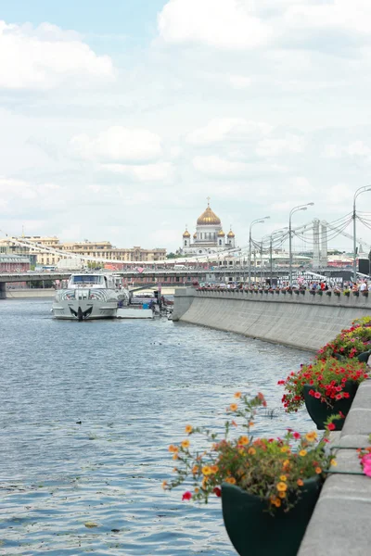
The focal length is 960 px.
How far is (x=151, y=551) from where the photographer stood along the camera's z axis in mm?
13680

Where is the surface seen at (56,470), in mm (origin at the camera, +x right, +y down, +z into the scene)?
(-2606, 3877, 19391)

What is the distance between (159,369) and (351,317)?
9.95 m

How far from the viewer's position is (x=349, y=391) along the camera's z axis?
13961mm

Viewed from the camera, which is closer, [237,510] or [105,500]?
[237,510]

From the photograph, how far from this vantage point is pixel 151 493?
56.4 ft

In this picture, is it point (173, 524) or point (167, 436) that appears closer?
point (173, 524)

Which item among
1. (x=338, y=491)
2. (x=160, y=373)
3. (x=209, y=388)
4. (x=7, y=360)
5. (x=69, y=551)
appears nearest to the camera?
(x=338, y=491)

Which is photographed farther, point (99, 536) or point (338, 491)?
point (99, 536)

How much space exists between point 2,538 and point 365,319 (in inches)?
476

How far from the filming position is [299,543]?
26.9 ft

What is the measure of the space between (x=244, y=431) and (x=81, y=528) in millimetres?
9214

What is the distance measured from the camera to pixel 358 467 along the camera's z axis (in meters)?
8.56

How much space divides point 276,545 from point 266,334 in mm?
55127

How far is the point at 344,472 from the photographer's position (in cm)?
833

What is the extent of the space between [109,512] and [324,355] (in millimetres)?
5691

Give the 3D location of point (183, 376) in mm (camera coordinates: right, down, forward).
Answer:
(-98, 4162, 40562)

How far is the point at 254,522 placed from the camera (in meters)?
8.09

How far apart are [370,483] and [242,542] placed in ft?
3.96

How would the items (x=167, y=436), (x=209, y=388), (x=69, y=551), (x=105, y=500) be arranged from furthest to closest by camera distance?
1. (x=209, y=388)
2. (x=167, y=436)
3. (x=105, y=500)
4. (x=69, y=551)

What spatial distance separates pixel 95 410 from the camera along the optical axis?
29.4 m

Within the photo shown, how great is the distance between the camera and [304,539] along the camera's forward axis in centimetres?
655

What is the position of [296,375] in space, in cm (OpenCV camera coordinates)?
(172, 152, 1495)
